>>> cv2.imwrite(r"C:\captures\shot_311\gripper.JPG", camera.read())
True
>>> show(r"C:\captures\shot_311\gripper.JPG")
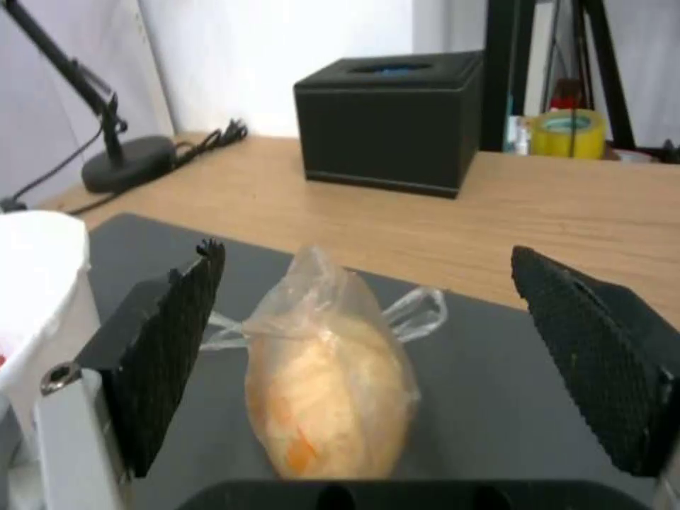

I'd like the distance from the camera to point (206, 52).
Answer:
65.0cm
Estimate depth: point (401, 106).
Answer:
36.8cm
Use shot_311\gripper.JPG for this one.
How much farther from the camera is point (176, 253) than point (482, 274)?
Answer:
8.2cm
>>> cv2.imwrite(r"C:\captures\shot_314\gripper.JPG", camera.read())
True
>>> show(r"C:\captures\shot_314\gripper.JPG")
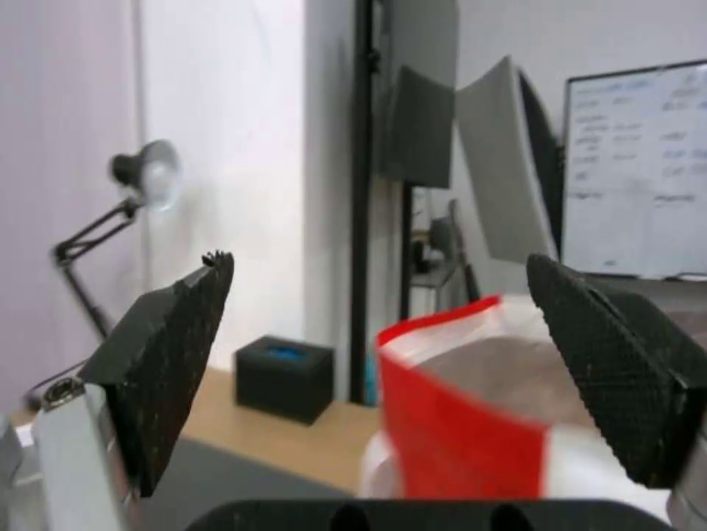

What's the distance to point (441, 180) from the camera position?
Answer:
144.1cm
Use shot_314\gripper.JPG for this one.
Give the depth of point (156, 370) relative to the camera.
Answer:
8.3cm
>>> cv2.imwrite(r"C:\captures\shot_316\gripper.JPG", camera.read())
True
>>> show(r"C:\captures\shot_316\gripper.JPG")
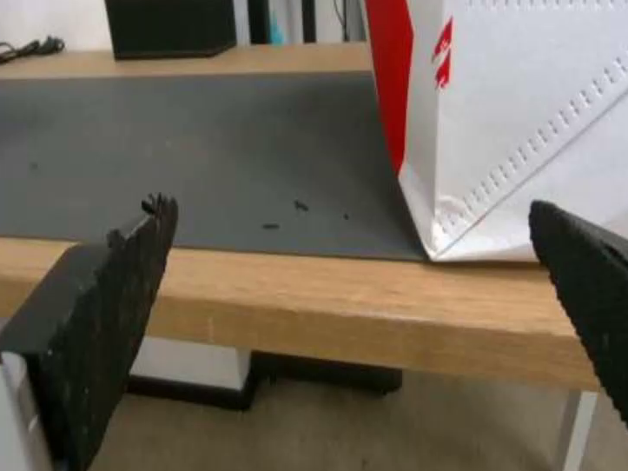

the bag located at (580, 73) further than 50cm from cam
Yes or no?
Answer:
no
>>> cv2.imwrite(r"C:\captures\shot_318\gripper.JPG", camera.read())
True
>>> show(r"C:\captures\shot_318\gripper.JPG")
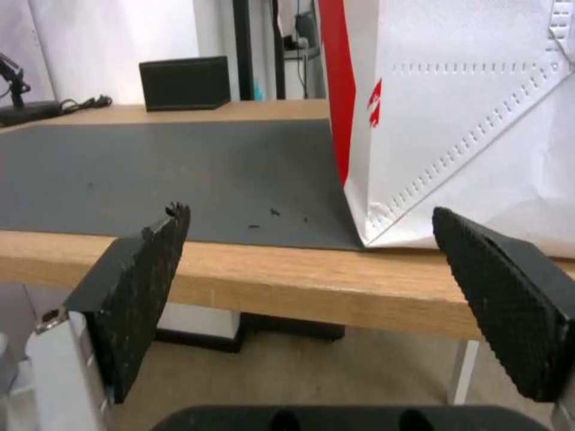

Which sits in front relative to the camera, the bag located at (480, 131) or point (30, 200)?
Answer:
the bag located at (480, 131)
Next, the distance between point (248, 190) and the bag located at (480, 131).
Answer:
24.0cm
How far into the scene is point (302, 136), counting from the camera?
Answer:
52.0cm
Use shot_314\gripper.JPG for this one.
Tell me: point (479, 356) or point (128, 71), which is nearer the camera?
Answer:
point (479, 356)
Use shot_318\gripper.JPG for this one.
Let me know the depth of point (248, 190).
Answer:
35.7cm
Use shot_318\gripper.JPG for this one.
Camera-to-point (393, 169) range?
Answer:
22.1cm
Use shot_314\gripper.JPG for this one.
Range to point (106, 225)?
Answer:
108.3cm
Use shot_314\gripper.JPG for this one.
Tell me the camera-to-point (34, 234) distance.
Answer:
113.0cm
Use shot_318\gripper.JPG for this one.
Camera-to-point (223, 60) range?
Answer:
81.0cm
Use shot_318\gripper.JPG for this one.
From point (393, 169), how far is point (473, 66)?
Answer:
7.1cm
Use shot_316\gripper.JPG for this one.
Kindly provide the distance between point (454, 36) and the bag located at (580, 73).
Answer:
6.1cm
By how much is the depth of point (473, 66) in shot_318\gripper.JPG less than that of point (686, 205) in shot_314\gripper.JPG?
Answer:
196.6cm
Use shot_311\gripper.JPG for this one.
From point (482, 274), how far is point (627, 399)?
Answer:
19.7cm
